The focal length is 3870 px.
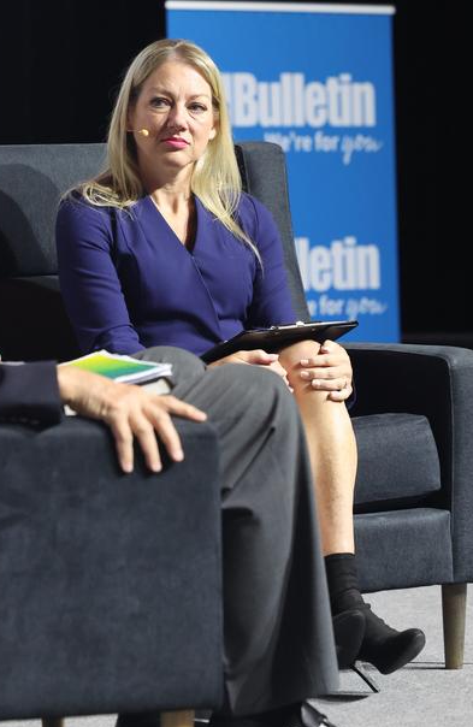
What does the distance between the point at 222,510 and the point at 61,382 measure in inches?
12.3

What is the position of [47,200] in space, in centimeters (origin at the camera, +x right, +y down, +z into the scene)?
(-36, -31, 728)

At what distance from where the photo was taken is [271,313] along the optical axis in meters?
6.94

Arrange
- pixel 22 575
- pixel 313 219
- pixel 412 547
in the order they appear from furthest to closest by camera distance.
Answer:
pixel 313 219 > pixel 412 547 > pixel 22 575

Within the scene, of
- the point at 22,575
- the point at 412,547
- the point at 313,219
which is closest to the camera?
the point at 22,575

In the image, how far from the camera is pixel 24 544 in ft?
14.6

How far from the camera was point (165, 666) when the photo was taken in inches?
179

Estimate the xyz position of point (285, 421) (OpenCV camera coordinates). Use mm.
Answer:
(61, 73, 4823)

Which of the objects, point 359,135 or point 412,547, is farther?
point 359,135

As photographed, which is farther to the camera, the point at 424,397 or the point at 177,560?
the point at 424,397

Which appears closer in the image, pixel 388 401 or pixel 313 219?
pixel 388 401

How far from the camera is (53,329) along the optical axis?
7.19 m

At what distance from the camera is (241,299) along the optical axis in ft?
22.5

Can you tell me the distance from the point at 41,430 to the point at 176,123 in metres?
2.26

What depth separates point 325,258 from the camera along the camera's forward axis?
35.9ft

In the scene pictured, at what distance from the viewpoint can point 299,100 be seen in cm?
1101

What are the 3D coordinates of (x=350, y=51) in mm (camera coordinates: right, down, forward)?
(333, -910, 11250)

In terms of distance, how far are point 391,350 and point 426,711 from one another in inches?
44.3

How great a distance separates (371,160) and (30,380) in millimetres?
6776

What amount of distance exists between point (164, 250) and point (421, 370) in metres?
0.50

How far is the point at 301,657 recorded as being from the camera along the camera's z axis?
4803mm

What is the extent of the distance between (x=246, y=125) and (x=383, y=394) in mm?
3913

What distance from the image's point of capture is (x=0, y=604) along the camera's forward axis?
4.45m
